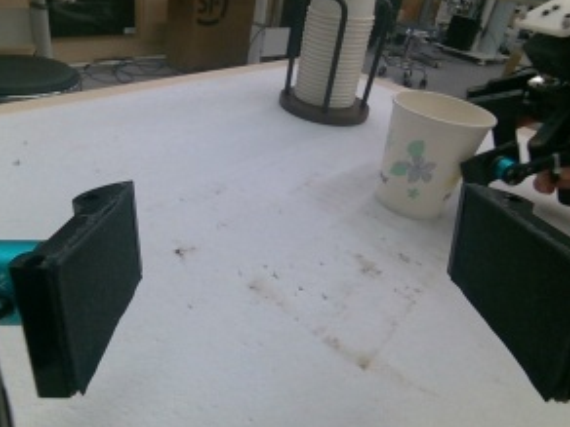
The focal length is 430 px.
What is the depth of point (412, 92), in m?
0.32
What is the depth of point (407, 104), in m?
0.33
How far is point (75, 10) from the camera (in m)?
2.51
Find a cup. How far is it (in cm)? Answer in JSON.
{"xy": [440, 125], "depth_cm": 28.2}
